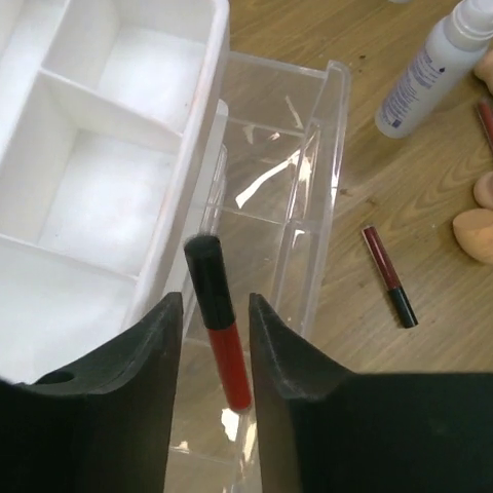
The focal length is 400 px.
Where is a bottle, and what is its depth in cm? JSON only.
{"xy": [457, 43], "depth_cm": 28.6}
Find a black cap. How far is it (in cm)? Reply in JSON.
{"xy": [203, 254], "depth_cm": 12.3}
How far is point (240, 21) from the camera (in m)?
0.436
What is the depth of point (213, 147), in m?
0.254
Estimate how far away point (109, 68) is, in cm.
19.2
